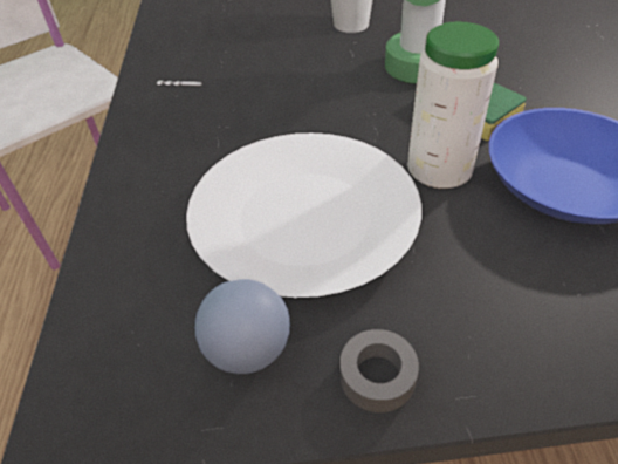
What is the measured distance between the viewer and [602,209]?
490 mm

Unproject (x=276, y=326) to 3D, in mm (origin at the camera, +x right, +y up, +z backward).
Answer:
(-22, -64, -364)

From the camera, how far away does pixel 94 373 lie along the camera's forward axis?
1.318 feet

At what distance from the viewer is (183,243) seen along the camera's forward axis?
48.9 centimetres

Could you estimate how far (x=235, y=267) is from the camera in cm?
44.5

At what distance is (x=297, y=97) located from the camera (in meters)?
0.648

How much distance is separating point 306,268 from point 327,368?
9.2 cm

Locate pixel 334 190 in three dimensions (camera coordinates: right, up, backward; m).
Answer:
(0.025, 0.041, -0.524)

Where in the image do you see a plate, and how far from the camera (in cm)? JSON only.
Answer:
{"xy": [304, 213], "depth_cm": 50.3}

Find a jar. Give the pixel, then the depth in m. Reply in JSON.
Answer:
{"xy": [451, 102], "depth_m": 0.448}

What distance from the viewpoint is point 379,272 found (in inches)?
16.85

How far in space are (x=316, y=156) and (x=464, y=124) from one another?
0.156m

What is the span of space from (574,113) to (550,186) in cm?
9.3

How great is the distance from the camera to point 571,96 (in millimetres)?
628

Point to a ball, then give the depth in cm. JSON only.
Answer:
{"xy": [242, 326], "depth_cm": 35.2}

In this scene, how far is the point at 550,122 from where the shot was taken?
55.0 centimetres

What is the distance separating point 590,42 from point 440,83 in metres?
0.417
